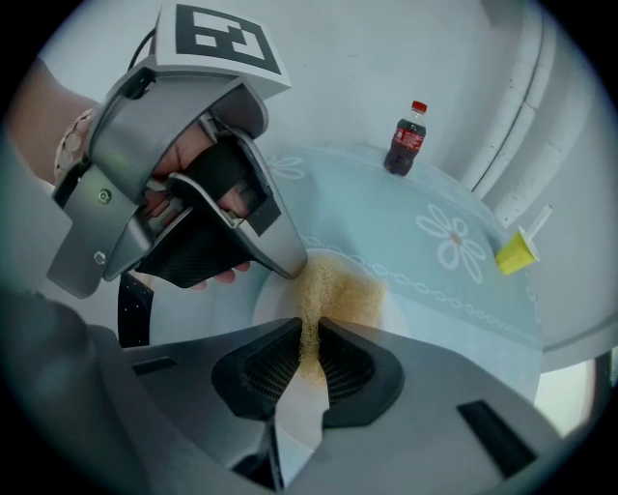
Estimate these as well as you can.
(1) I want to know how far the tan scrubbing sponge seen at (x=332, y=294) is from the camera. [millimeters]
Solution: Approximately 118 mm.
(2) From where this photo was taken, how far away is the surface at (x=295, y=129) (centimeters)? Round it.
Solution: Approximately 45 cm.
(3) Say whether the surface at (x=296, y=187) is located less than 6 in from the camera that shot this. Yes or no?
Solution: No.
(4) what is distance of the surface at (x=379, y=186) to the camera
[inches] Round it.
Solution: Approximately 10 in.
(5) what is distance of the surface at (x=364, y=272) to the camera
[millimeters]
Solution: Approximately 131 mm.
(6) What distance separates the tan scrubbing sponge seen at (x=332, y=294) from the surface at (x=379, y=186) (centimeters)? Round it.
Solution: Approximately 23 cm.
